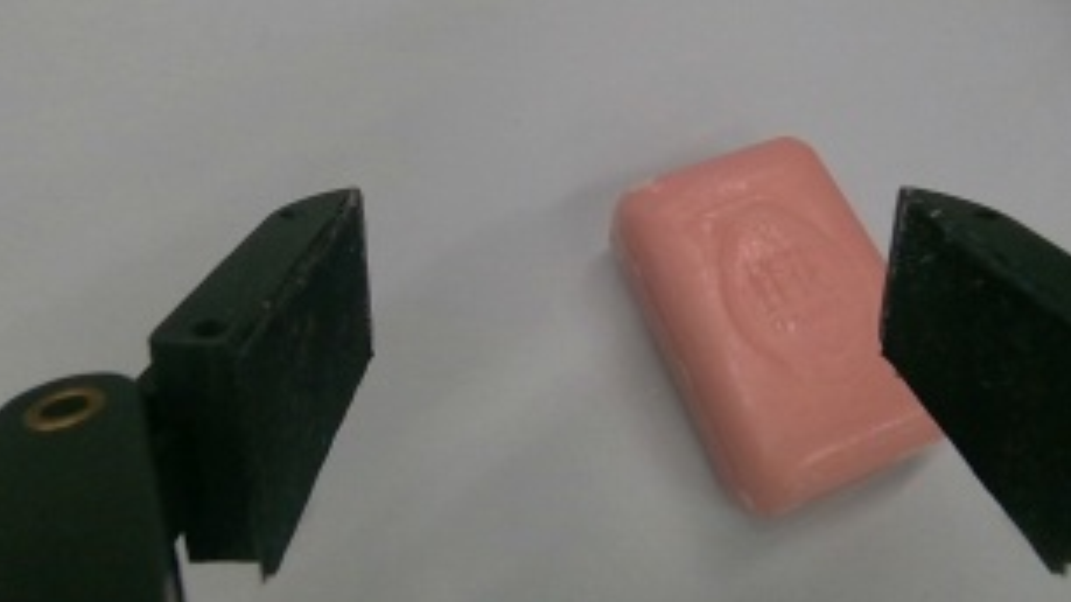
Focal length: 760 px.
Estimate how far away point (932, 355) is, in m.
0.090
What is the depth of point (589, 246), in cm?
19.9
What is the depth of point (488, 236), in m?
0.200
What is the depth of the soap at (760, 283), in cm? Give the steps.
Physical span ≈ 7.5 cm
Endpoints: (705, 163), (851, 481)
Span in the image = sqrt((851 - 705)^2 + (481 - 163)^2) = 350 px
Distance = focal length * physical span / span in the image = 760 * 7.5 / 350 = 16.3 cm
